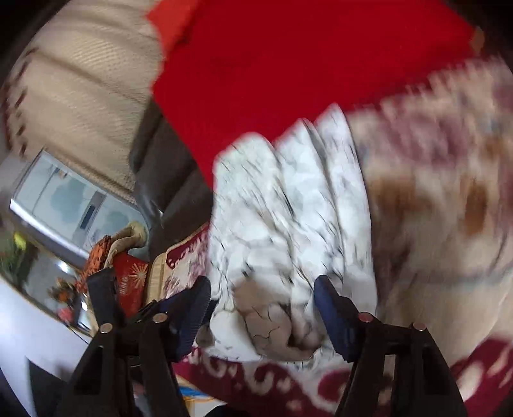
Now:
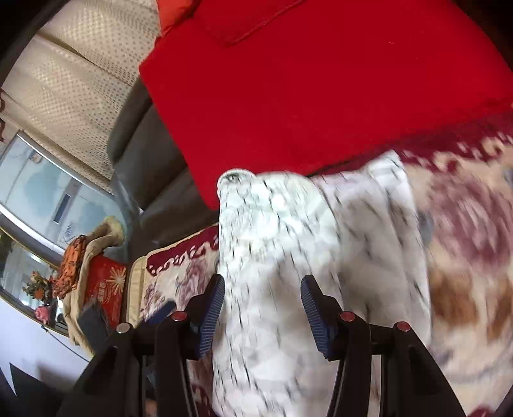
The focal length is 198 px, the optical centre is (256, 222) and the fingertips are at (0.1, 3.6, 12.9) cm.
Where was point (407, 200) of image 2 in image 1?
[345, 136]
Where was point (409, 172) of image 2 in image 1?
[351, 118]
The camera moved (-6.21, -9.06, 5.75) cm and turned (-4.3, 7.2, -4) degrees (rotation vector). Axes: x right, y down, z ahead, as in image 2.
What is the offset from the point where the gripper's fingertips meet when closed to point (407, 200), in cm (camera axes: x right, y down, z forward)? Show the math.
Same point in image 1: (345, 136)
Lens distortion: too large to triangulate
Depth: about 15.1 cm
Right of the camera: about 14.8 cm
Down from the camera: about -2.1 cm
From the fingertips = (right, down, depth) - fingertips = (14.8, -2.1, 15.1) - (0.1, 3.6, 12.9) = (14.7, -5.7, 2.2) cm
Would closing now pinch that exact spot? no
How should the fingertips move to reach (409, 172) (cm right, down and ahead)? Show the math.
Same point in image 1: (351, 118)
Lens distortion: too large to triangulate
Depth: about 18.4 cm
Right of the camera: about 18.9 cm
Down from the camera: about -6.1 cm
From the fingertips = (right, down, depth) - fingertips = (18.9, -6.1, 18.4) - (0.1, 3.6, 12.9) = (18.8, -9.7, 5.5) cm
Would closing now pinch that exact spot? no
